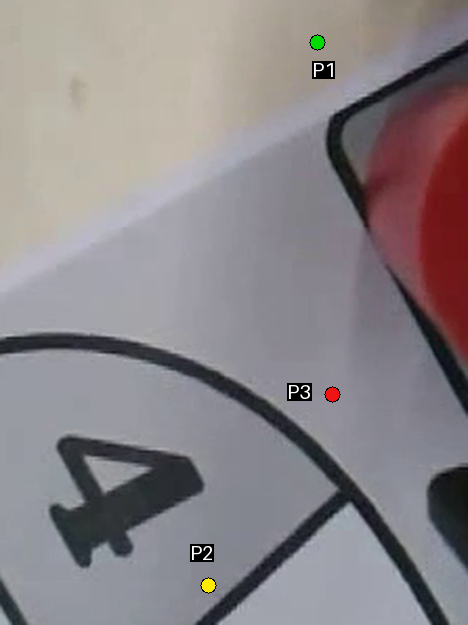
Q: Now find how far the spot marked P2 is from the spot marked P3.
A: 3.5 centimetres
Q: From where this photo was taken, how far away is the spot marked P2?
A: 16.1 centimetres
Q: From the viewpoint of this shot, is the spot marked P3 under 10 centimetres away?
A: no
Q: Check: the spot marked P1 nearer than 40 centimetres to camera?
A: yes
